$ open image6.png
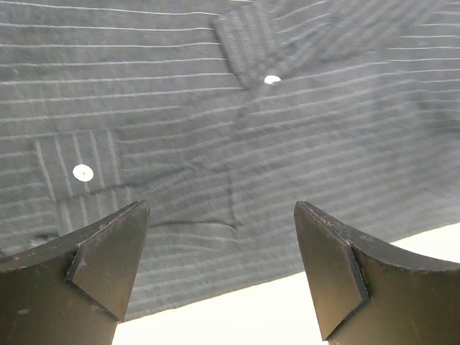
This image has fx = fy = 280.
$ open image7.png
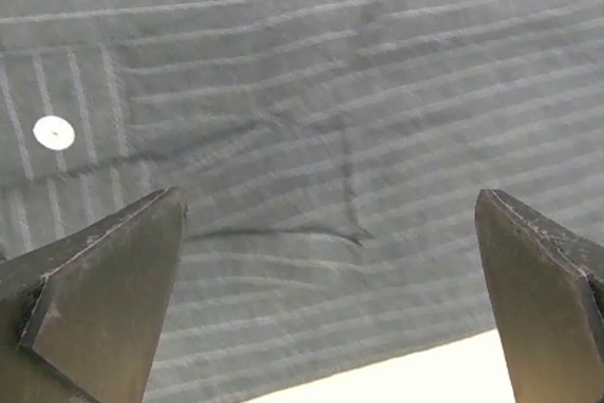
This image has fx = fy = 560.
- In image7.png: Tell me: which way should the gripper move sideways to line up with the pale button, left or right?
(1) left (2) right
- 1
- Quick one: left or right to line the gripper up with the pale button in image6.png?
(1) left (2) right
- 1
